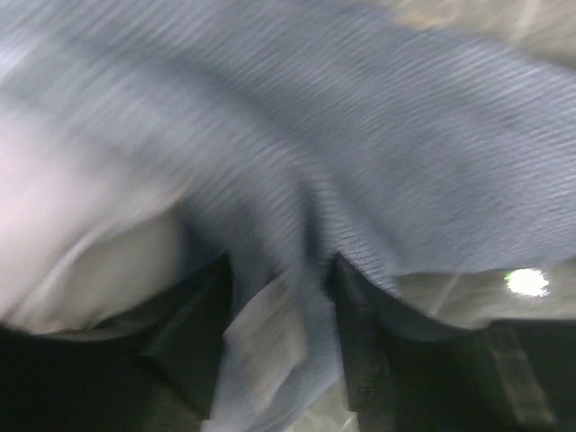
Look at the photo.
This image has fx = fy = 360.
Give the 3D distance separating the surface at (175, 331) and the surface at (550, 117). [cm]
15.3 centimetres.

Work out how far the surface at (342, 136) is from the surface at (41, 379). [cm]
13.0 centimetres.

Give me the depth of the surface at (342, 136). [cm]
15.0 centimetres.

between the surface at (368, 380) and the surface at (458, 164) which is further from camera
The surface at (458, 164).

